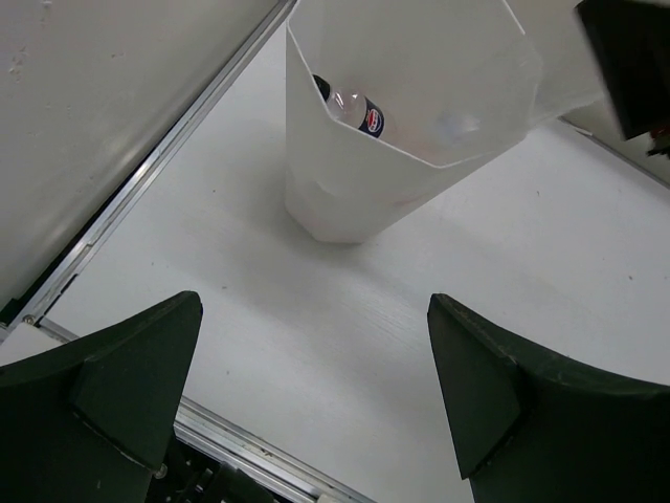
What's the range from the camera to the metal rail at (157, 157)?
55.5 cm
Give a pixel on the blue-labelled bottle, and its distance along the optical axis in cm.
(361, 113), 50.1 cm
